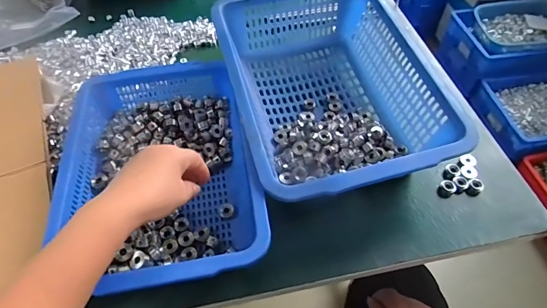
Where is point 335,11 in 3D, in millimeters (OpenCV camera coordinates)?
(108, -249, 622)

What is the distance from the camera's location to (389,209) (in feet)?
1.754

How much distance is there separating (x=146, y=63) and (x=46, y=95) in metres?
0.170

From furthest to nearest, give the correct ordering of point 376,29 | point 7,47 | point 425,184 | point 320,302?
point 320,302 → point 7,47 → point 376,29 → point 425,184

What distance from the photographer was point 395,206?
527 millimetres

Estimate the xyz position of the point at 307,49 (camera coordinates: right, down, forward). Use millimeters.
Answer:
(62, -191, 650)

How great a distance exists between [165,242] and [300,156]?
206mm

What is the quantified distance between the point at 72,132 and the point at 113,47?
0.268 meters

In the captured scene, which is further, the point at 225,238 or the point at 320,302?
the point at 320,302

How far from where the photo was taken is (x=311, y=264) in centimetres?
60.9

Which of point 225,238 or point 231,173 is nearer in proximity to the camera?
point 225,238

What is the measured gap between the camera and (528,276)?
1.219 m

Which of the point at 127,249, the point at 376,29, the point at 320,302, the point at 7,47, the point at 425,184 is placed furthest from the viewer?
the point at 320,302

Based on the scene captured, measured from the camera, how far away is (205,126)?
530 millimetres

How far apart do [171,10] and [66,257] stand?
637mm

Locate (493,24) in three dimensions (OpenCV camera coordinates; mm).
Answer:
(923, -544, 1507)

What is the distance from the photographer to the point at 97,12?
2.553ft

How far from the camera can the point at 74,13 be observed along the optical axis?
2.338ft

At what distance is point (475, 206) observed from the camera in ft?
1.620

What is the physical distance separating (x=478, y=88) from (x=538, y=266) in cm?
64.8

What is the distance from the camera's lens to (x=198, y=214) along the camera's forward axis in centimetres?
49.4

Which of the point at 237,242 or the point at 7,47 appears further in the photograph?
the point at 7,47

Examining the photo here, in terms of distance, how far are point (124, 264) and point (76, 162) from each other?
14.0 cm
